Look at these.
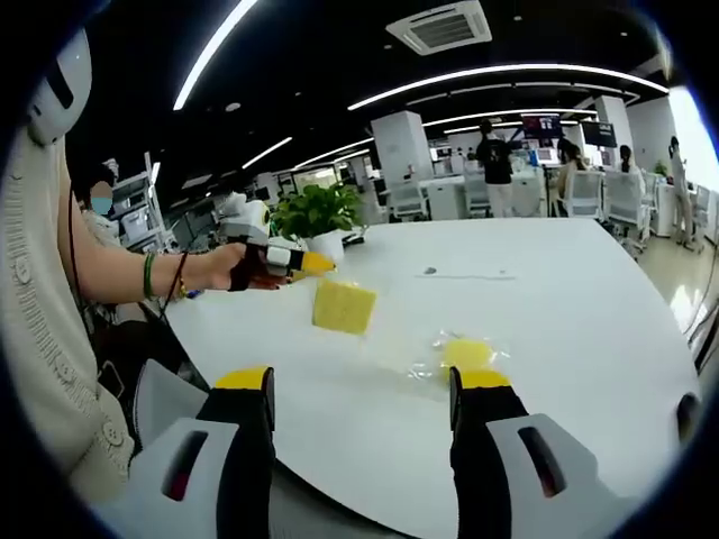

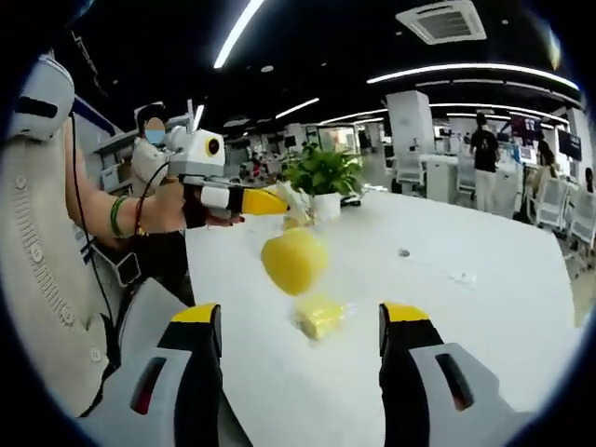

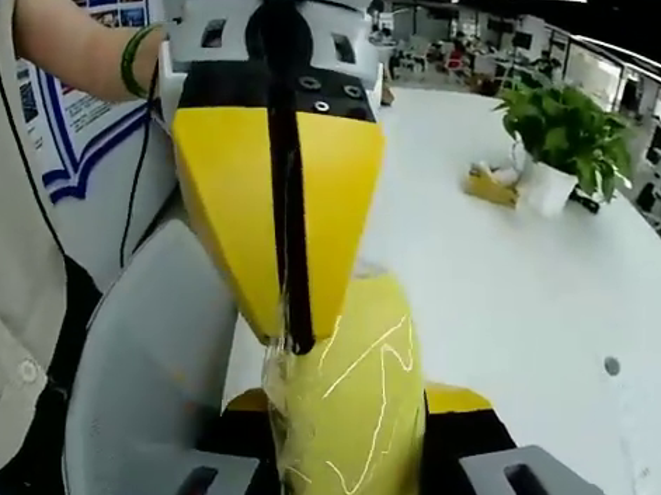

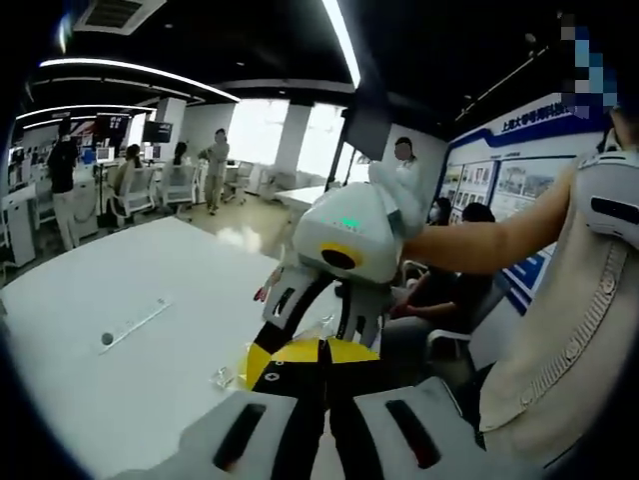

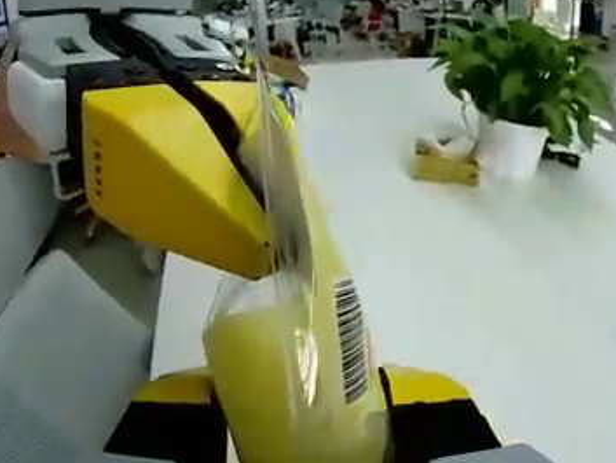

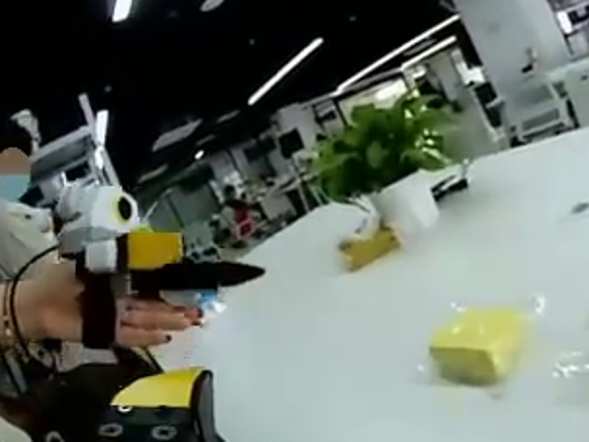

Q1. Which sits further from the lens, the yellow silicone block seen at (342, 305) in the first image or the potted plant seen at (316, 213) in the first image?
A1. The potted plant is further.

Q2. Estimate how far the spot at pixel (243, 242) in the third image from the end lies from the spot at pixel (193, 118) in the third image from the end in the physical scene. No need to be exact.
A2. approx 501 centimeters

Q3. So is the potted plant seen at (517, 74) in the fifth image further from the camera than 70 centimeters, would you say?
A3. no

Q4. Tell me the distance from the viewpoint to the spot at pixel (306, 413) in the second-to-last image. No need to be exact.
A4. It's about 7 centimeters away.

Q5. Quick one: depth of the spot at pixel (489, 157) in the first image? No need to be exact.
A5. 226 centimeters.

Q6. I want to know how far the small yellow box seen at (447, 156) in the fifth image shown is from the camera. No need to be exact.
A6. I'd estimate 65 centimeters.

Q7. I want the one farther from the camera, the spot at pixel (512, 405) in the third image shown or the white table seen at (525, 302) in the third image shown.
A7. The white table seen at (525, 302) in the third image shown is further.

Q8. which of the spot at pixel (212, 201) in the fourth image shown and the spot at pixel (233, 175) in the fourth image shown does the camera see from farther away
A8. The spot at pixel (233, 175) in the fourth image shown.

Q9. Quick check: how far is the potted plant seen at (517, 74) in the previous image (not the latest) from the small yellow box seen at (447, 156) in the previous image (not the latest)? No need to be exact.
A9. Roughly 21 centimeters in a straight line.

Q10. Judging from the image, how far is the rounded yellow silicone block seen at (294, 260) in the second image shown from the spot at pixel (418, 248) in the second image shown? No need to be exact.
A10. Best guess: 54 centimeters.

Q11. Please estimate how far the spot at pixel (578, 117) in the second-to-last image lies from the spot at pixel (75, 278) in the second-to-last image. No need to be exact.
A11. It comes to 83 centimeters.

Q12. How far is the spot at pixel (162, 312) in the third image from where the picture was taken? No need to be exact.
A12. Roughly 33 centimeters from the viewpoint.

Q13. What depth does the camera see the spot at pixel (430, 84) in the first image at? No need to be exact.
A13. Maybe 364 centimeters.

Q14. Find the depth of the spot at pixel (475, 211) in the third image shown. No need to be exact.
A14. The depth is 60 centimeters.

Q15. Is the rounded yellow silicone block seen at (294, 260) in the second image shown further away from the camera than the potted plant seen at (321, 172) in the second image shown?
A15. no

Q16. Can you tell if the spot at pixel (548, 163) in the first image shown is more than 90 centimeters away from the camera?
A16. yes

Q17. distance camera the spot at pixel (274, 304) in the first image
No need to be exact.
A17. Looks like 72 centimeters.

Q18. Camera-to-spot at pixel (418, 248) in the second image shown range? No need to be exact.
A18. Around 56 centimeters.

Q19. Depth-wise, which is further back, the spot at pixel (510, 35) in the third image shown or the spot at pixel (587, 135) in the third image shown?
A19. The spot at pixel (510, 35) in the third image shown lies farther out.

